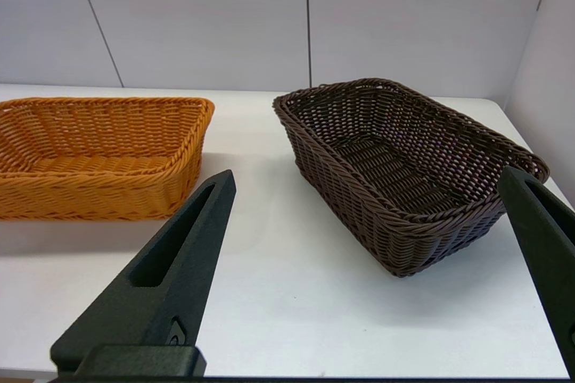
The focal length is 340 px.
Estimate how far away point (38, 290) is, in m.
0.320
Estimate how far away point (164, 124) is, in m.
0.477
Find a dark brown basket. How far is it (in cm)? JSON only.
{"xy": [408, 170], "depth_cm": 45.7}
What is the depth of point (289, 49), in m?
0.623
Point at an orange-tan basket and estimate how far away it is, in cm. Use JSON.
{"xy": [95, 155], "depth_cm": 49.4}
